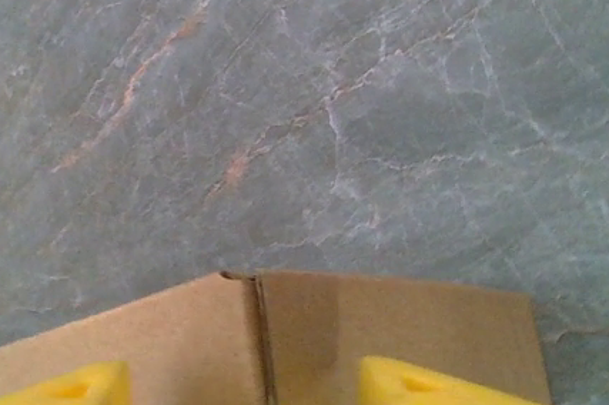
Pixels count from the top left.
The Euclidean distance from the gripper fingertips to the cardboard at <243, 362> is 7mm.
